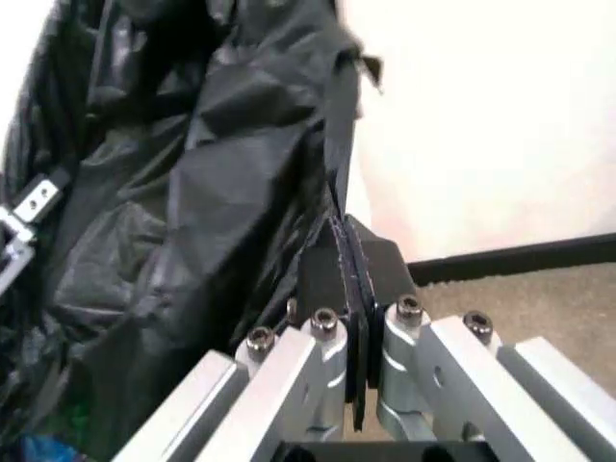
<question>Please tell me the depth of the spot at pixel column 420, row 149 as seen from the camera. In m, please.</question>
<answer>0.509 m.</answer>
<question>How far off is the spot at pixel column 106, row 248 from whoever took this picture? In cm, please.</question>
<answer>Depth: 19.5 cm.</answer>
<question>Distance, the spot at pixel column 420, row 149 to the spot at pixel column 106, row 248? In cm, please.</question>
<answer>45.7 cm or so.</answer>
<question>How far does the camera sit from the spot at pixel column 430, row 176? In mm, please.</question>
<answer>About 535 mm from the camera.</answer>
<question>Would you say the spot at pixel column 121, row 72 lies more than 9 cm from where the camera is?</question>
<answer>yes</answer>
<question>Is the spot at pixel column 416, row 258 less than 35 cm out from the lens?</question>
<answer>no</answer>
